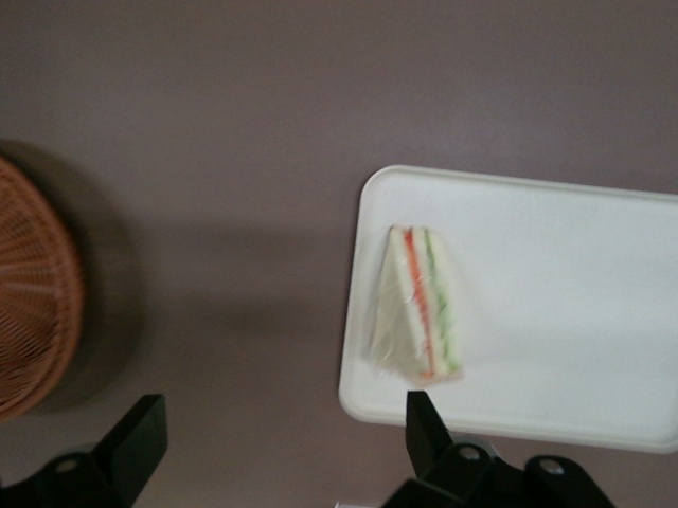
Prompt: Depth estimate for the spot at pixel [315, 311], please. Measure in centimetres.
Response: 43 centimetres

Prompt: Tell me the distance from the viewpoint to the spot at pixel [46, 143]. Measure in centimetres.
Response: 40 centimetres

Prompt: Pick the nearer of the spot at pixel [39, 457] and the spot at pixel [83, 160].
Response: The spot at pixel [83, 160]

